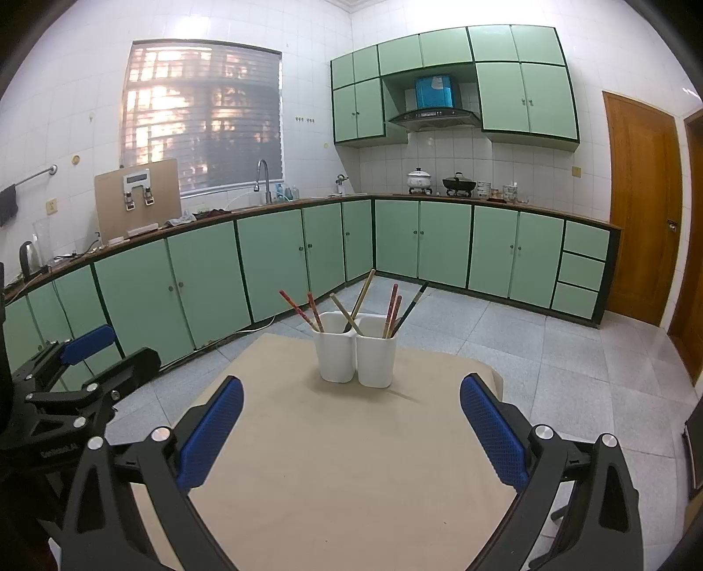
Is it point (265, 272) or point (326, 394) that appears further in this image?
point (265, 272)

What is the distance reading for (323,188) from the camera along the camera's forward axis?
2612mm

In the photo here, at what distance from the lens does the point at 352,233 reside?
2.281 m

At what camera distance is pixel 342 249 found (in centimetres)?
222.5

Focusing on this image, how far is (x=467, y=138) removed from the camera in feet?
6.822

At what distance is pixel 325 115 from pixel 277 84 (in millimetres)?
671

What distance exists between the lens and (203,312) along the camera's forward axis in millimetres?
1409

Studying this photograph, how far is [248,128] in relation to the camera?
179.8 centimetres

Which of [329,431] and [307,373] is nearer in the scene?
[329,431]

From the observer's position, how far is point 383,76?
6.213 ft

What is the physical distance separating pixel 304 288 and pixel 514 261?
5.271 feet

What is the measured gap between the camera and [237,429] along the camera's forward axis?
15.67 inches

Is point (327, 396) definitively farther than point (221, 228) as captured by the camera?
No

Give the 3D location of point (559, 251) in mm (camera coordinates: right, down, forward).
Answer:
(1501, -339, 1491)

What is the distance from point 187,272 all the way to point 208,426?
58.22 inches

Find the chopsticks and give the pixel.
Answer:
(358,303)

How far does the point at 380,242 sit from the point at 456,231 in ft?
2.556

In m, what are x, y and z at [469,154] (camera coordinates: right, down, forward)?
(1.129, -1.384, 2.143)
